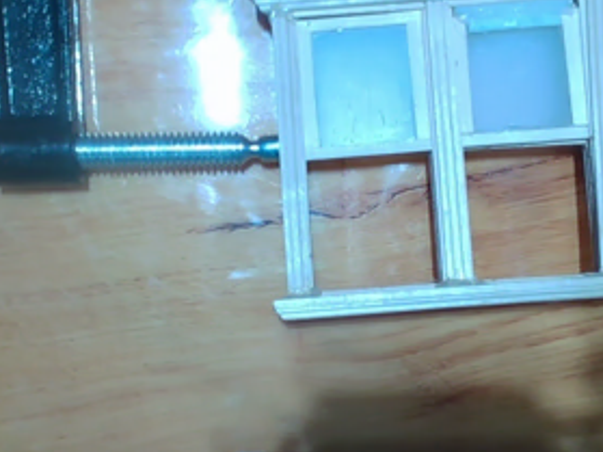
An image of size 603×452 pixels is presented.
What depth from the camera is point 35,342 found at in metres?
0.428

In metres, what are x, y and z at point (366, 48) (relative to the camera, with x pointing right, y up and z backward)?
(0.027, 0.073, -0.404)

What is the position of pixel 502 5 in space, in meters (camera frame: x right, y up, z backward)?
(0.082, 0.090, -0.402)

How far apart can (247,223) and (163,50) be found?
8.4cm

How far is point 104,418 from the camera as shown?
42.8 cm

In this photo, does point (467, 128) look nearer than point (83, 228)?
Yes

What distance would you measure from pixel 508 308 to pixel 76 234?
0.192 meters

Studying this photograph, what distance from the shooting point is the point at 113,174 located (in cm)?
42.5

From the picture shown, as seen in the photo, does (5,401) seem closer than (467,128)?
No

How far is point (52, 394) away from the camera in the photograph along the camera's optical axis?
42.8cm

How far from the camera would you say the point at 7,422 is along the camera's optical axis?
42.8 centimetres

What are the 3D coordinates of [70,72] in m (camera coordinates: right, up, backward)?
(-0.098, 0.065, -0.414)

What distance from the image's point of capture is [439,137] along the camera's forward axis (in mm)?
396

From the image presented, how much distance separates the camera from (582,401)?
0.427 m

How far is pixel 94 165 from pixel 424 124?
0.456 ft

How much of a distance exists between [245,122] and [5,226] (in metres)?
0.114

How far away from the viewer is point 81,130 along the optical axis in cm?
41.6

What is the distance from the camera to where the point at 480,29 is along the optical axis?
1.327ft

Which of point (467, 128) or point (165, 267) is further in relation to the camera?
point (165, 267)

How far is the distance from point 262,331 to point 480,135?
0.414ft

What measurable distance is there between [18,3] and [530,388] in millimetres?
274
